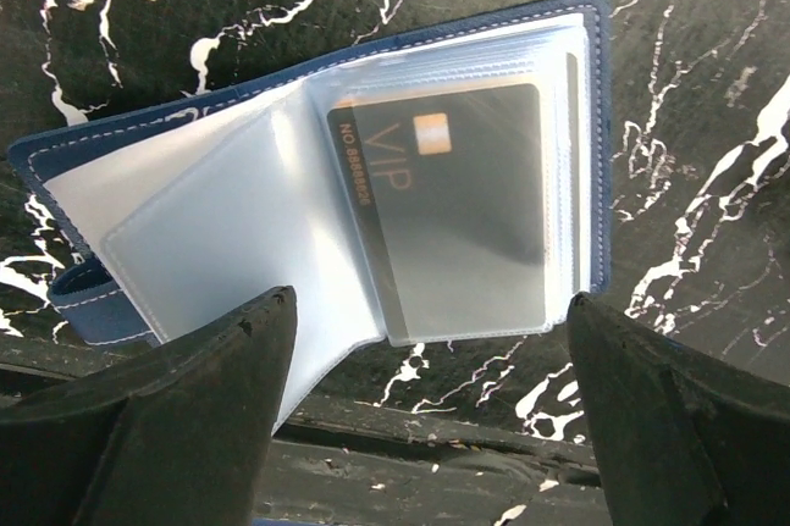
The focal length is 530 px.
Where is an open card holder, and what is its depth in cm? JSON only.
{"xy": [235, 217], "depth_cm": 13.1}
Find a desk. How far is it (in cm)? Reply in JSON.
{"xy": [735, 89], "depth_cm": 16.7}
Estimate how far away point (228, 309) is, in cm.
13.6
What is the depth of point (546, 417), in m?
0.253
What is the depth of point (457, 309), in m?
0.172
